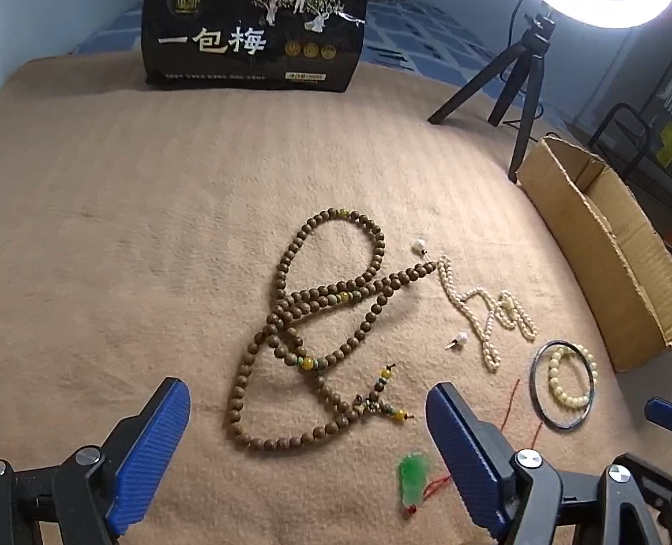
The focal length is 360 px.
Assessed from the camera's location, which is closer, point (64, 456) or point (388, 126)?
point (64, 456)

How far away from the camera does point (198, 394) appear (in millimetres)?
167

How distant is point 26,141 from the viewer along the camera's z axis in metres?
0.232

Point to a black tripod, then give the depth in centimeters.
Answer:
(528, 65), 32.1 centimeters

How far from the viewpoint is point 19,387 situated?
13.4cm

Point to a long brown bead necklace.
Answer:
[303, 325]

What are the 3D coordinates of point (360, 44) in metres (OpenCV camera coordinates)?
(0.033, -0.257, 0.341)

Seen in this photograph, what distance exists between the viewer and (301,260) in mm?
231

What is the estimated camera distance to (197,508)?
0.441 feet

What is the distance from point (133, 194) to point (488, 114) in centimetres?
48.8

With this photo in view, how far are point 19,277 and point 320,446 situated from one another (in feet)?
0.730

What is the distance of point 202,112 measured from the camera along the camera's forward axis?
0.302 metres

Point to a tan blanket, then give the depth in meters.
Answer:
(43,284), 0.171 meters

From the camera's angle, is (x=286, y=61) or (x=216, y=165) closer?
(x=216, y=165)

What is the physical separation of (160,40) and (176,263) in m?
0.249

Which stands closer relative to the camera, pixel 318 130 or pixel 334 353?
pixel 334 353

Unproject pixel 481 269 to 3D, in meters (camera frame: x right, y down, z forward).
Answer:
(0.117, -0.003, 0.269)

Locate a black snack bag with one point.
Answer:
(254, 25)

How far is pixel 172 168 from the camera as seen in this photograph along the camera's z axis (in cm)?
25.1

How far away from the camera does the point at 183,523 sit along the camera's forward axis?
0.420ft

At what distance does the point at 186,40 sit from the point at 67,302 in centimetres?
27.5
